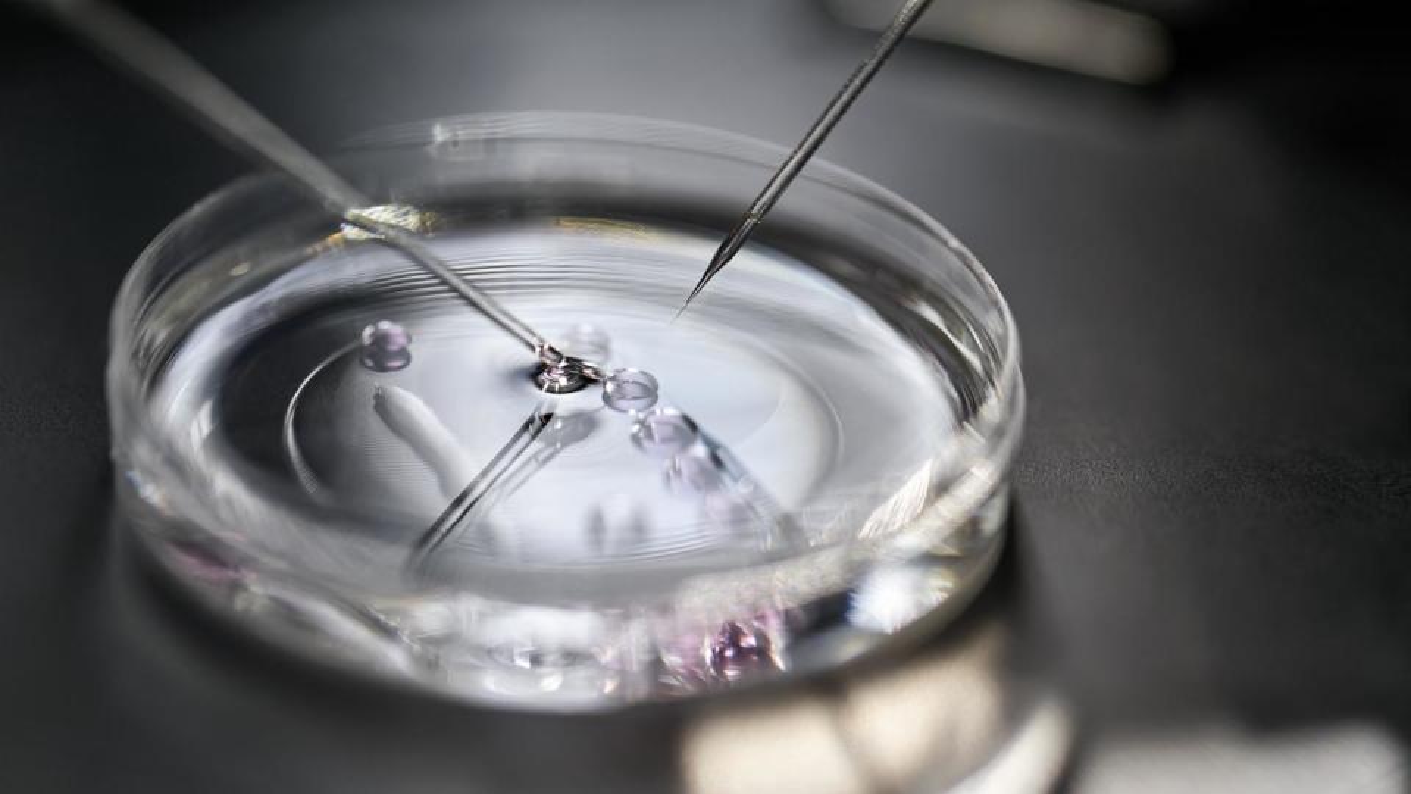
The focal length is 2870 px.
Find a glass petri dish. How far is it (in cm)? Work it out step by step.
Pixel: (585, 488)
Endpoints: (115, 400), (1019, 430)
Span in the image = √((1019 − 115)² + (430 − 400)²) = 904 px
Real span ≈ 5.9 cm
Depth = focal length × real span / span in the image = 2870 × 5.9 / 904 = 18.7 cm
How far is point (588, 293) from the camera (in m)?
0.205
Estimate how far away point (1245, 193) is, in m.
0.232
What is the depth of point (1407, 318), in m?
0.214
